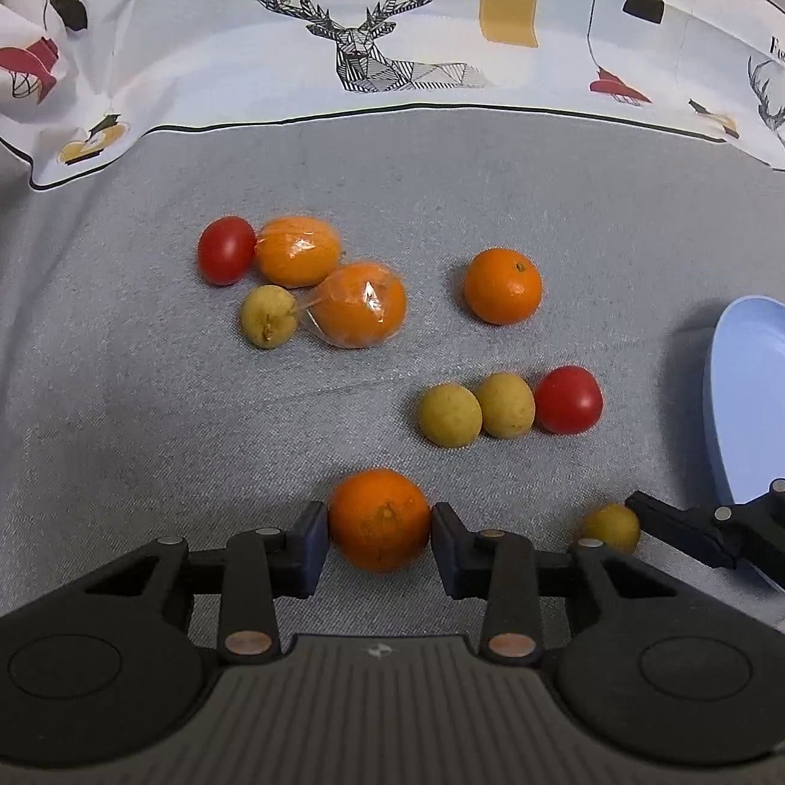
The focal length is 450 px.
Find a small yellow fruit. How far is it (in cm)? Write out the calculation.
Pixel: (507, 401)
Opposite edges: (499, 373), (514, 437)
Size in the image = √((514 - 499)² + (437 - 373)²) = 66 px
Physical size ≈ 2.8 cm
Distance from the camera = focal length · physical size / size in the image = 450 · 2.8 / 66 = 19.1 cm
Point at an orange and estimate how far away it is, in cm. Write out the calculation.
Pixel: (380, 513)
Opposite edges: (378, 468), (378, 572)
Size in the image = 572 - 468 = 104 px
Physical size ≈ 3.5 cm
Distance from the camera = focal length · physical size / size in the image = 450 · 3.5 / 104 = 15.1 cm
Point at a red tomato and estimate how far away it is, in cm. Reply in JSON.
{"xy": [567, 396], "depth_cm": 18.6}
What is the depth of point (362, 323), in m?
0.185
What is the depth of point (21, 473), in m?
0.169
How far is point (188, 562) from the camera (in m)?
0.089
